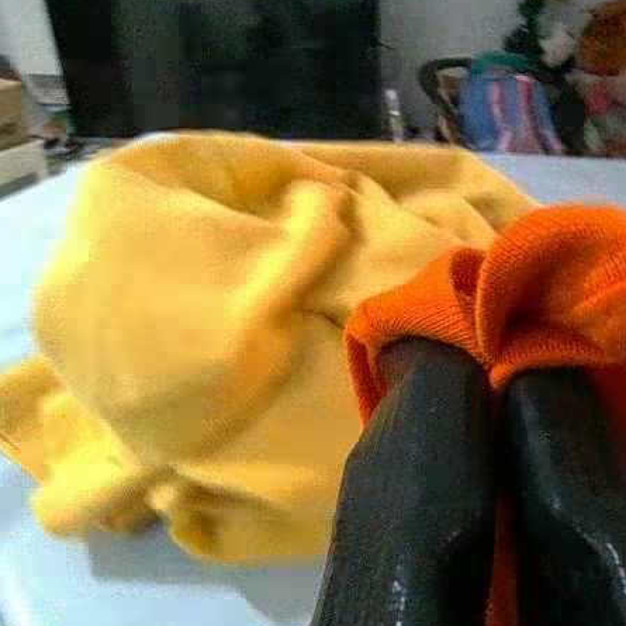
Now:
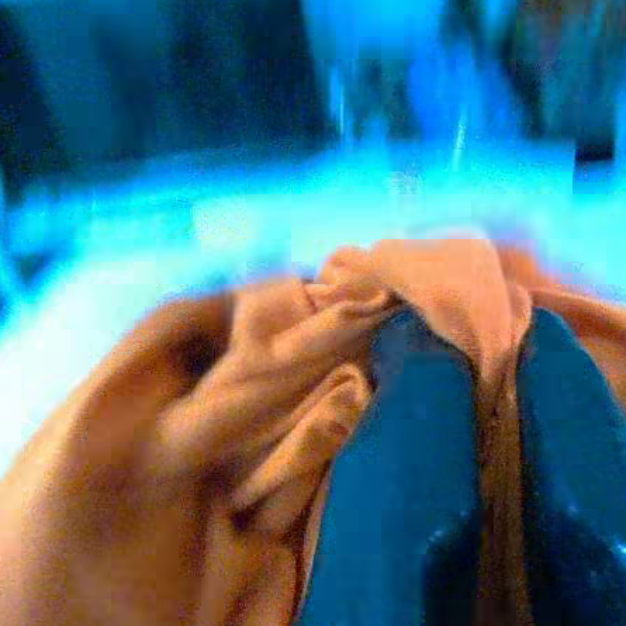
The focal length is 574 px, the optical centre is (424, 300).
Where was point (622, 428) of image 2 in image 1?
on the gripper
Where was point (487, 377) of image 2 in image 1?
moved
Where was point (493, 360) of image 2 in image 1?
moved
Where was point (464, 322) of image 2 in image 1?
moved
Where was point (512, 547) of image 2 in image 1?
on the gripper
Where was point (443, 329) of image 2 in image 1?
moved
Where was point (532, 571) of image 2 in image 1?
on the gripper
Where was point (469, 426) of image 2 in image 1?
on the gripper
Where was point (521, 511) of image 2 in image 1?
on the gripper
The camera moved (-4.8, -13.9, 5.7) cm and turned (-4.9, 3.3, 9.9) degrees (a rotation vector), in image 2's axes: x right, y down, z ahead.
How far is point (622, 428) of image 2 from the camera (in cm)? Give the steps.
Match in image 1: it moves with the camera, so can't triangulate
Estimated depth ≈ 6.5 cm
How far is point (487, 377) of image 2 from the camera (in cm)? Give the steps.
Match in image 1: it moved, so can't triangulate
Estimated depth ≈ 7.5 cm
